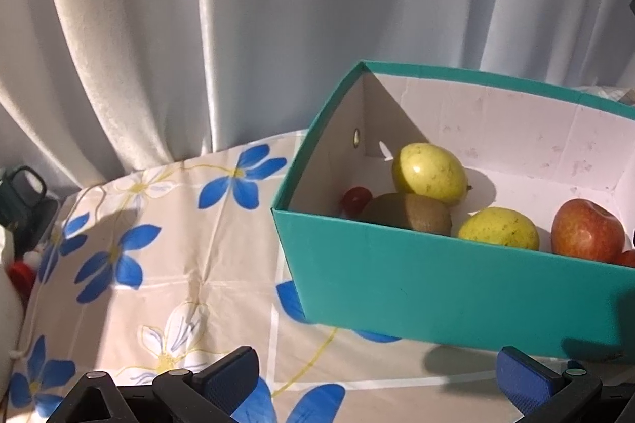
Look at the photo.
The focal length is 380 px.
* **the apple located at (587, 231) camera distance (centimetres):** 25.0
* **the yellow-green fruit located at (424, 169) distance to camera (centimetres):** 29.3
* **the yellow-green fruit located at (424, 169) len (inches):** 2.5
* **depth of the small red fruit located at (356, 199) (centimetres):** 31.8
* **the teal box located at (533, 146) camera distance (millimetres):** 342
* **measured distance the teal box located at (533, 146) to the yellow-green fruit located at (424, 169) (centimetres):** 13.5
